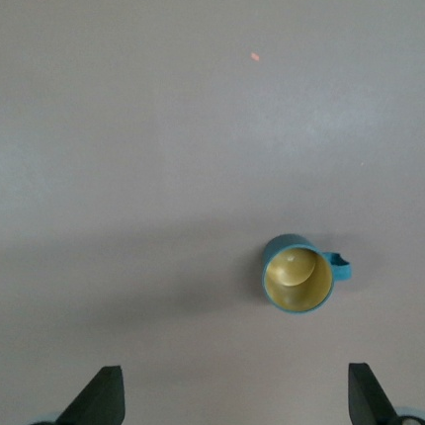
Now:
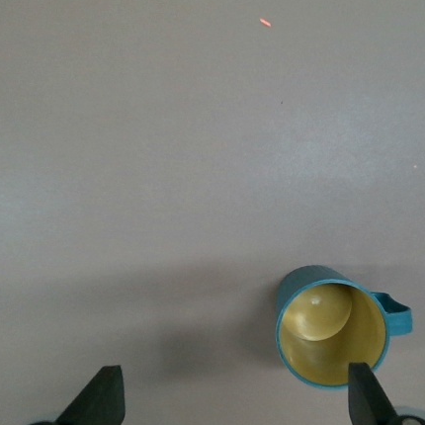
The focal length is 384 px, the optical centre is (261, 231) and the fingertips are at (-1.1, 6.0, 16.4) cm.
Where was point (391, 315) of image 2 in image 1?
[337, 267]
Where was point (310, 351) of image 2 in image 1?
[287, 292]
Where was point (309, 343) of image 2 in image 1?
[286, 287]
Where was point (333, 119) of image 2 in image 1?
[304, 129]
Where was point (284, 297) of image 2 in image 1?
[267, 256]
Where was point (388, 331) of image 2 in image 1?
[334, 277]
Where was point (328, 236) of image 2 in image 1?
[299, 213]
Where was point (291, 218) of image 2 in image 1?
[273, 200]
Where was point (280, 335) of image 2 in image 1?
[265, 281]
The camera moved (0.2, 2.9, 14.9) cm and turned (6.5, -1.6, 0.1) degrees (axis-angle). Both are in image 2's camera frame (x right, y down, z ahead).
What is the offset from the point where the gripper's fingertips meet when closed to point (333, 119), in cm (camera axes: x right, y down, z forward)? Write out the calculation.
In image 1: (304, 129)
Lens distortion: small
With the camera's turn undone = (304, 129) rotated by (-6.5, 1.6, -0.1) degrees = (314, 174)
Parallax in y = 174 - 119 = 55 px
Pixels from centre = 174 - 231 = -57 px
Depth = (focal length * move down - pixels from centre * move ahead) / parallax = (384 * 2.9 - (-57) * 14.9) / 55 = (1113.6 - (-849.3)) / 55 = 1962.9 / 55 = 35.7 cm
Right of the camera = (x - centre x) * depth / focal length = (333 - 261) * 35.7 / 384 = 6.7 cm
Down from the camera = (y - centre y) * depth / focal length = (119 - 231) * 35.7 / 384 = -10.4 cm
From the fingertips = (right, down, depth) - fingertips = (6.7, -10.4, 35.7) - (-1.1, 6.0, 16.4) = (7.8, -16.4, 19.3) cm
Is that point where the fingertips would close? no
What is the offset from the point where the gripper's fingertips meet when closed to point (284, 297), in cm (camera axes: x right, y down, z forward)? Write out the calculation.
In image 1: (267, 256)
Lens distortion: small
With the camera's turn undone = (267, 256) rotated by (-6.5, 1.6, -0.1) degrees = (278, 300)
Parallax in x = 278 - 284 = -6 px, too small to triangulate
Estimated depth ~ 31.3 cm
Right of the camera = (x - centre x) * depth / focal length = (284 - 261) * 31.3 / 384 = 1.9 cm
Down from the camera = (y - centre y) * depth / focal length = (297 - 231) * 31.3 / 384 = 5.4 cm
From the fingertips = (right, down, depth) - fingertips = (1.9, 5.4, 31.3) - (-1.1, 6.0, 16.4) = (3.0, -0.6, 14.9) cm
Is that point where the fingertips would close? no
